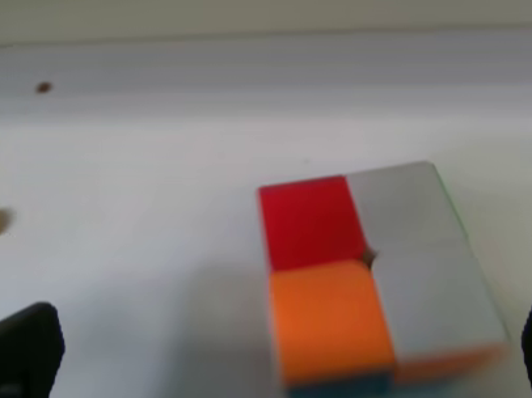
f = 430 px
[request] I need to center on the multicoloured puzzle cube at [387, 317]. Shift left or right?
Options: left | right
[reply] right
